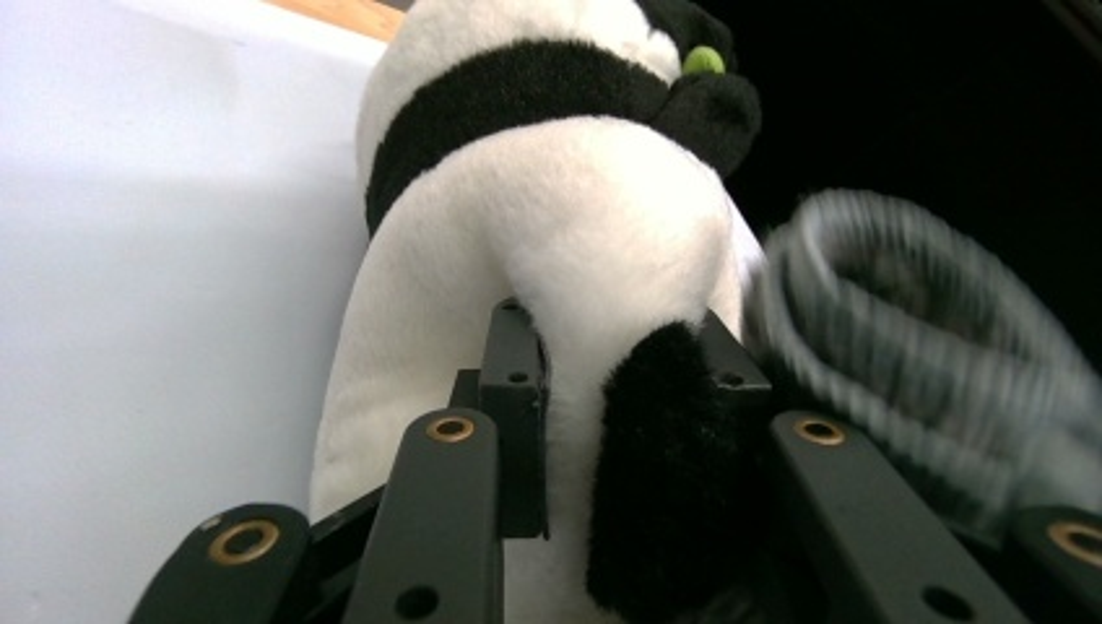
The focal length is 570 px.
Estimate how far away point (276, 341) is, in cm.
19.8
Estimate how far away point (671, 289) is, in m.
0.092
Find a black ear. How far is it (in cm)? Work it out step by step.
Location: (671, 513)
Endpoints: (598, 467), (740, 478)
Size in the image = √((740 − 598)² + (478 − 467)²) = 142 px
Actual size ≈ 2.1 cm
Distance = focal length × actual size / size in the image = 570 × 2.1 / 142 = 8.4 cm
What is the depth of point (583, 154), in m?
0.099
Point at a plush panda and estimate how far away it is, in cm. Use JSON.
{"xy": [560, 118], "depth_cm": 12.2}
